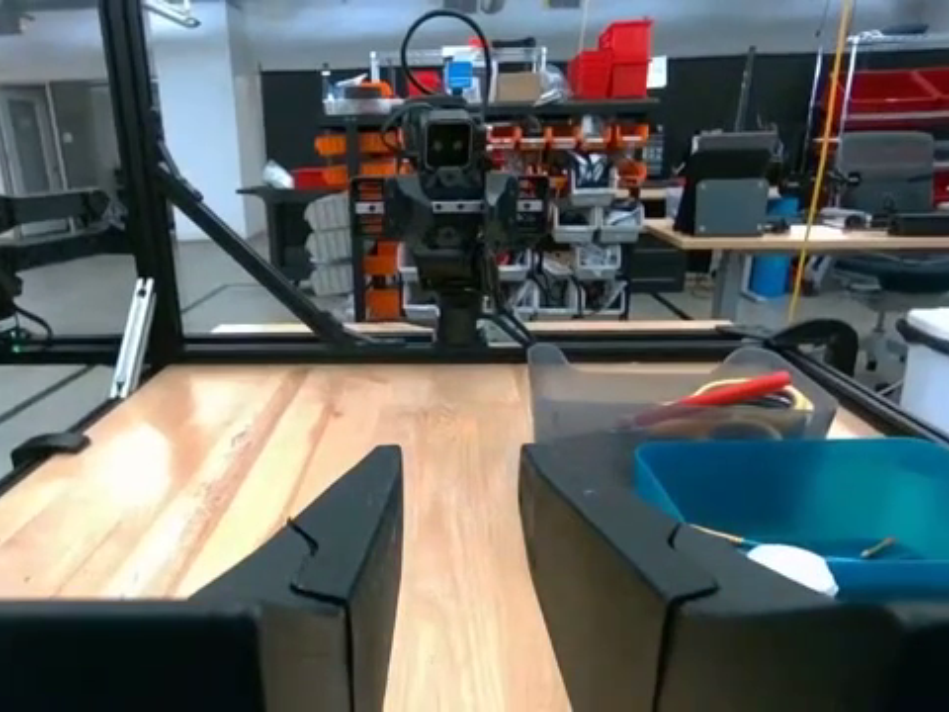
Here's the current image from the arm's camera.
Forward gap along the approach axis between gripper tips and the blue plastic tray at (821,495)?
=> Around 0.253 m forward.
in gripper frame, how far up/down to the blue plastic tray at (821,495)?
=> It's 0.167 m down.
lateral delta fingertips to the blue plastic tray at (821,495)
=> It's 0.260 m right.
